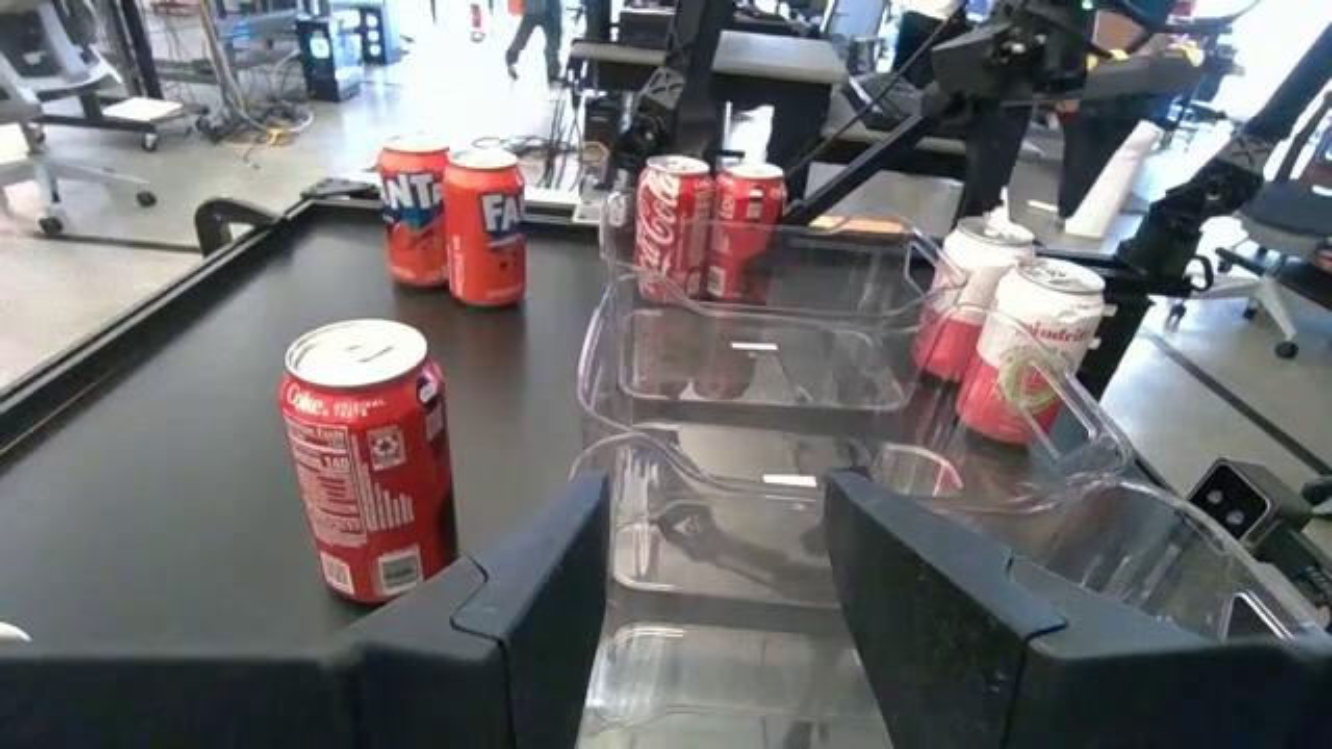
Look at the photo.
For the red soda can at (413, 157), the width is 5 cm.
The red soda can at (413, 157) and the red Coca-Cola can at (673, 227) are 23 cm apart.
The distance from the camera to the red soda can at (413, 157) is 56 cm.
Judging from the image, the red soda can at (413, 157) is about 13 cm long.
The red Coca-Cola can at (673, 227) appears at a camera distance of 61 cm.
